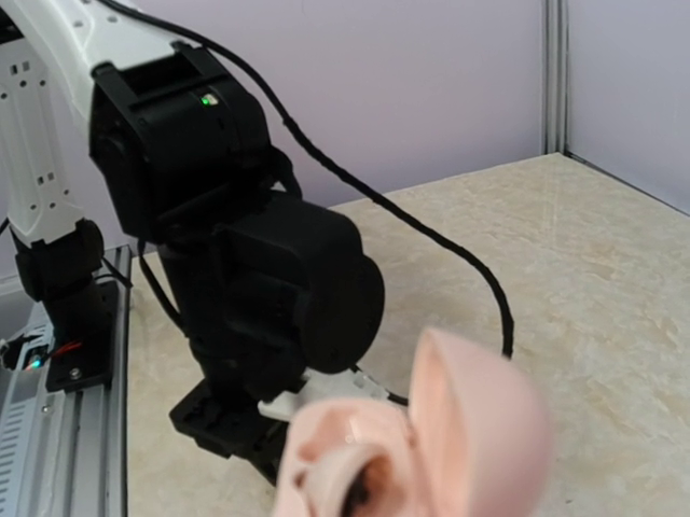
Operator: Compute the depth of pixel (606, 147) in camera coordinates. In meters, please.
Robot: 0.831
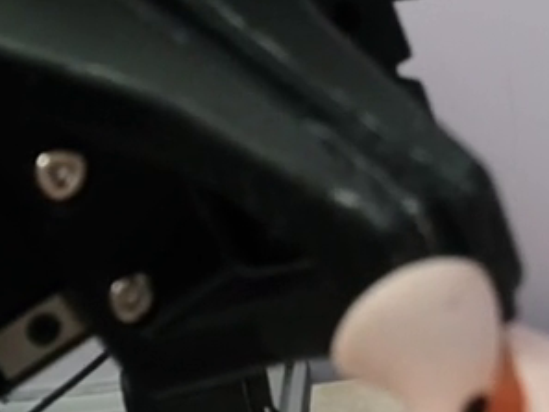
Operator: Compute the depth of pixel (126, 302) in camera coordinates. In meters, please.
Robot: 0.136
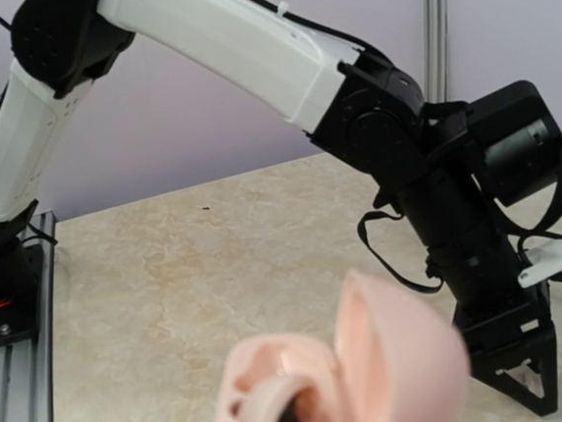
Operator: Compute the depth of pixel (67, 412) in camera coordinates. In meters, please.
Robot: 0.409
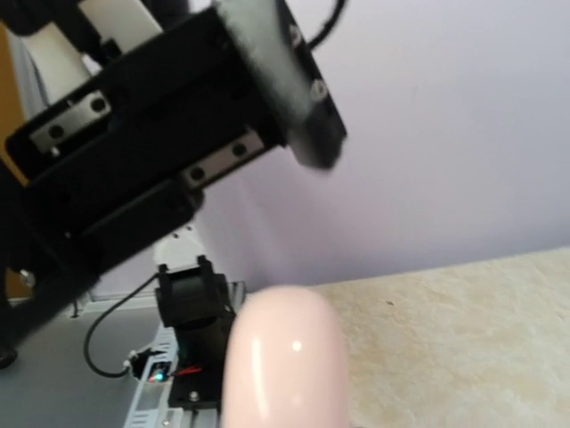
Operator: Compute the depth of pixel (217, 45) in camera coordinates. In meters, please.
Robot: 0.152
